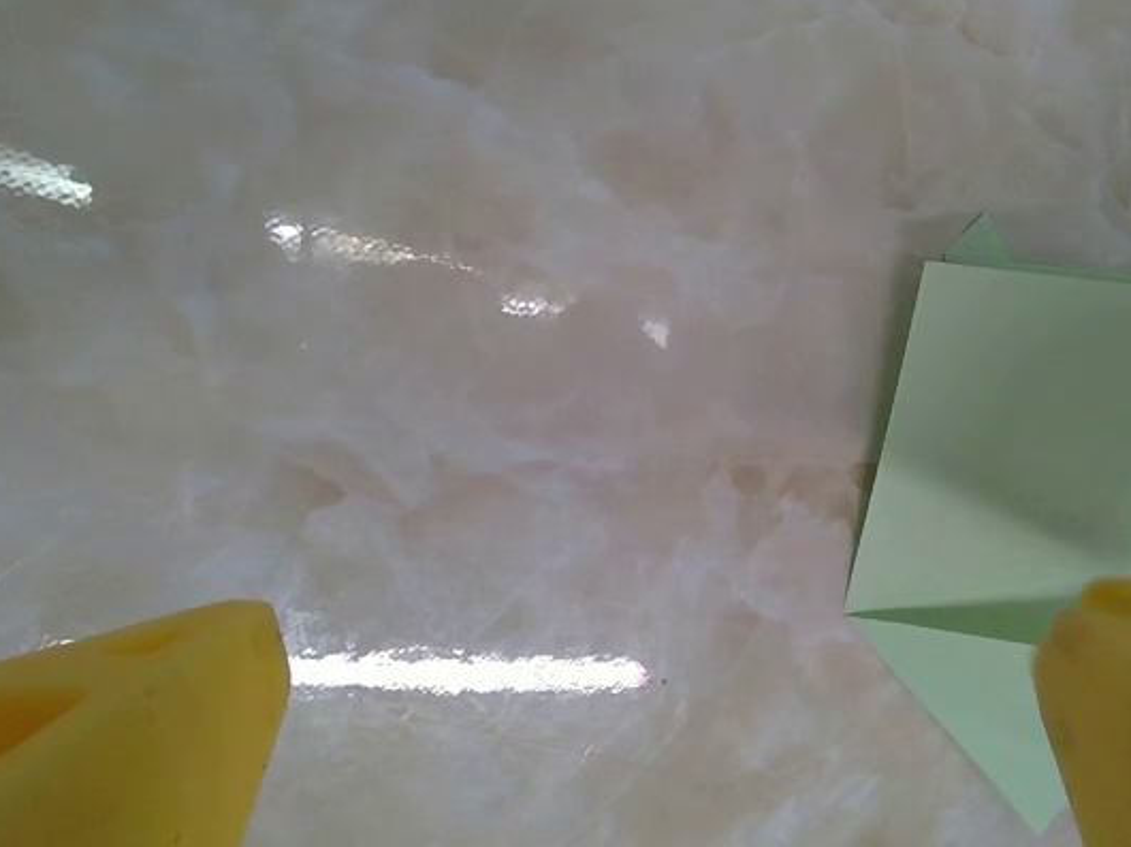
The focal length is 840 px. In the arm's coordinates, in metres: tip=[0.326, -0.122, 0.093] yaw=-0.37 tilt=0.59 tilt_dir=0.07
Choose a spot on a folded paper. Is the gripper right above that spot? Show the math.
Folded paper: pixel (1036, 442)
Going straight down, the gripper lands at: (448, 445)
Error right in the picture ≈ 0.137 m
Error up in the picture ≈ -0.014 m
Picture right, in the arm's axes = (cos(yaw), sin(yaw)) = (cos(-0.37), sin(-0.37)) = (0.932, -0.362)
Picture up, in the arm's axes = (-sin(yaw), cos(yaw)) = (0.362, 0.932)
Move = error right · picture right + error up · picture up = 0.137 · (0.932, -0.362) + (-0.014) · (0.362, 0.932) = (0.123, -0.063) m
Goal = tip + move = (0.326, -0.122) + (0.123, -0.063) = (0.449, -0.185) m
Length of the move = √(0.123² + (-0.063)²) = 0.138 m
Lined up (within 0.02 m)? 0.138 ≥ 0.02, so no
